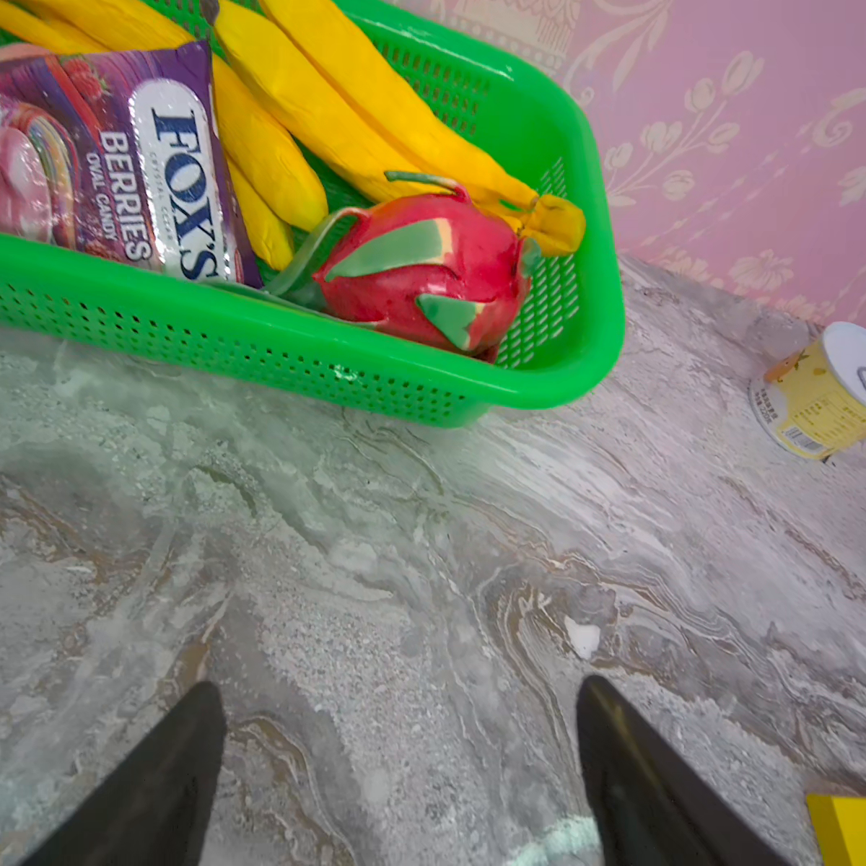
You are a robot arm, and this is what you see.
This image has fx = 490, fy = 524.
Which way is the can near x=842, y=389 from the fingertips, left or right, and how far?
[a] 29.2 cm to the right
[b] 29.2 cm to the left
a
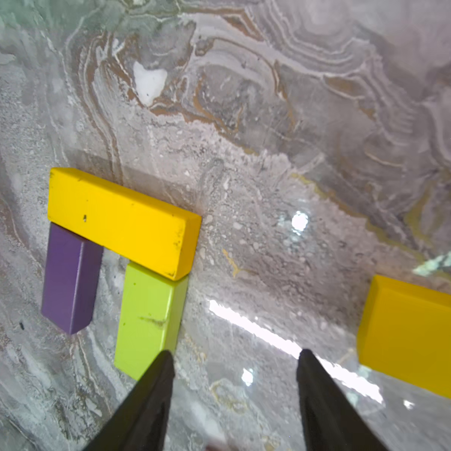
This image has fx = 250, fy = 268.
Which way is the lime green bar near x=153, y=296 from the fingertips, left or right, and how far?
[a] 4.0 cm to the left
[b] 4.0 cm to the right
a
